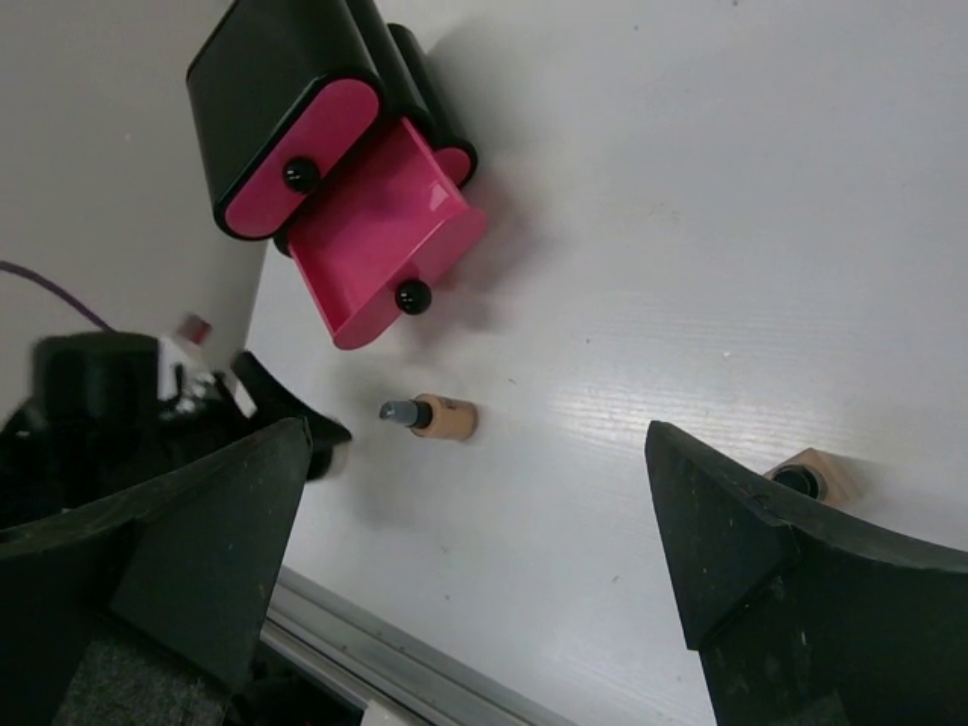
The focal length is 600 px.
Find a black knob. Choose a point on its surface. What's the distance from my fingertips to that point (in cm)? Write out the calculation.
Where the fingertips would meet: at (473, 435), depth ≈ 14.9 cm
Black knob: at (300, 174), depth ≈ 47.7 cm
Forward = object depth - fingertip depth = 47.7 - 14.9 = 32.8 cm
Right of the fingertips ≈ -15.3 cm
Down from the fingertips ≈ -16.8 cm
Straight-line distance = sqrt(forward^2 + right^2 + down^2) = sqrt(32.8^2 + (-15.3)^2 + (-16.8)^2) = 39.9 cm
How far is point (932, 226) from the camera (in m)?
0.35
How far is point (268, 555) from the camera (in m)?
0.12
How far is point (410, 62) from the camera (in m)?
0.59
